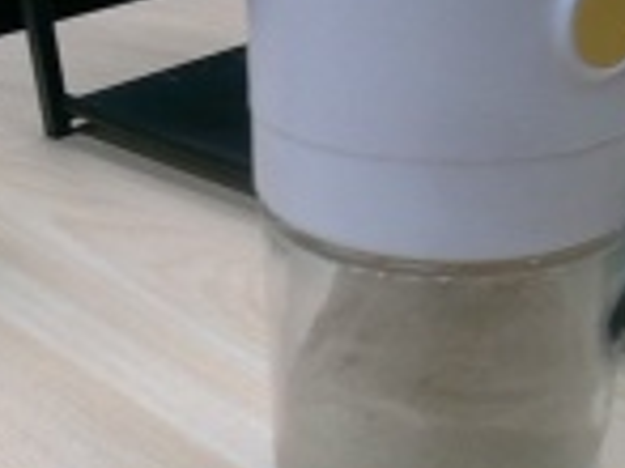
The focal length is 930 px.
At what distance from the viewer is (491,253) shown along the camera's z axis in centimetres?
13.3

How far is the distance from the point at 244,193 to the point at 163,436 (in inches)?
5.55

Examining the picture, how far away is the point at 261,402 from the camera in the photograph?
231 mm

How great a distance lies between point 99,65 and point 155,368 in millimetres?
303

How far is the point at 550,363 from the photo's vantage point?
146 mm

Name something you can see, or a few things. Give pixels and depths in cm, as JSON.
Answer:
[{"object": "shaker", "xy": [448, 244], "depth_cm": 13.3}]

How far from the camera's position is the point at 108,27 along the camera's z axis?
57.9 centimetres

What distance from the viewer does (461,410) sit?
0.145 metres

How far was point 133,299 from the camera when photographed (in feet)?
0.903

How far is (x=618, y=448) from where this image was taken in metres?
0.214

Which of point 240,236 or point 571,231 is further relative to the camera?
point 240,236

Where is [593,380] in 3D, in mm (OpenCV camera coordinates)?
(44, 23, 154)

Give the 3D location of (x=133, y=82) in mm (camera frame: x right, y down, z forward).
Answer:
(-87, -73, 439)

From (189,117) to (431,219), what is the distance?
0.903ft

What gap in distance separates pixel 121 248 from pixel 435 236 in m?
0.192

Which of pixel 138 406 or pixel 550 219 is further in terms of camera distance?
pixel 138 406

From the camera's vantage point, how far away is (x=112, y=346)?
0.831 ft

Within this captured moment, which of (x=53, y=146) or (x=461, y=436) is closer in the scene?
(x=461, y=436)
